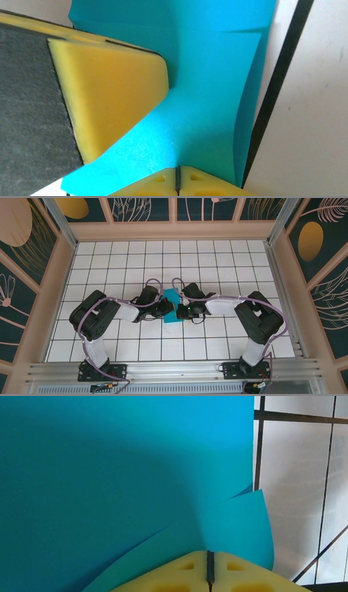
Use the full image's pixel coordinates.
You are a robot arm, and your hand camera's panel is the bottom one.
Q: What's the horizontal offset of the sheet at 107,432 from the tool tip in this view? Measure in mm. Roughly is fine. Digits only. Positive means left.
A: +24
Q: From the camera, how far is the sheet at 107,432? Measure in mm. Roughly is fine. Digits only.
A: 65
